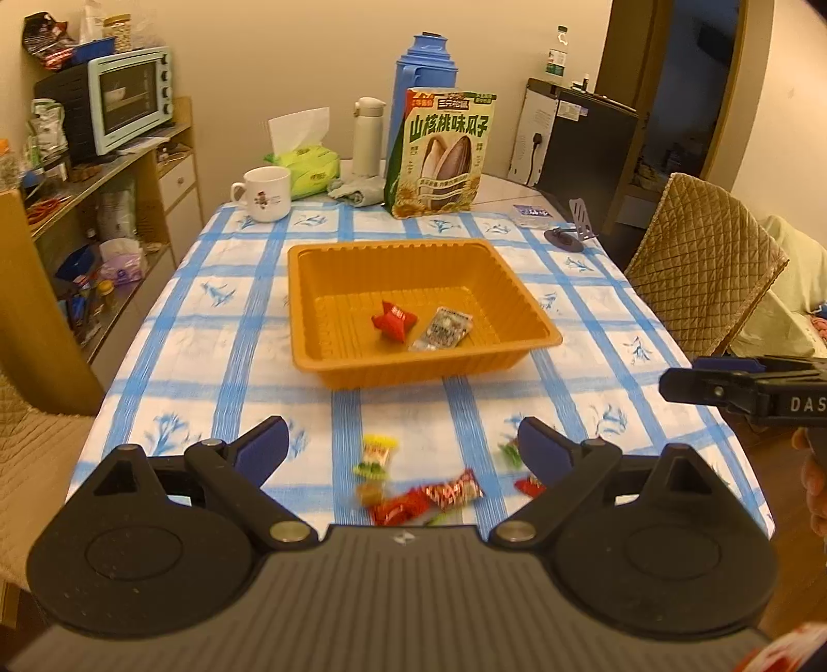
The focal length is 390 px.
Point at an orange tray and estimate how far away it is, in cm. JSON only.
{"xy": [330, 362], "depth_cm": 32.9}
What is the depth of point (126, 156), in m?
0.814
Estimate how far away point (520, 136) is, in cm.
122.3
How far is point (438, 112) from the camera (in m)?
0.581
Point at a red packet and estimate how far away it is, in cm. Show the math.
Location: (393, 321)
Endpoints: (380, 314), (409, 331)
Apparent size = √((409 − 380)² + (331 − 314)²) = 34 px
Real size ≈ 4.0 cm
Distance from the camera = focal length × real size ÷ apparent size = 390 × 4.0 ÷ 34 = 45.9 cm
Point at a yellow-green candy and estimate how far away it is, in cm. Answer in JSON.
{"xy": [377, 453], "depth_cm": 32.5}
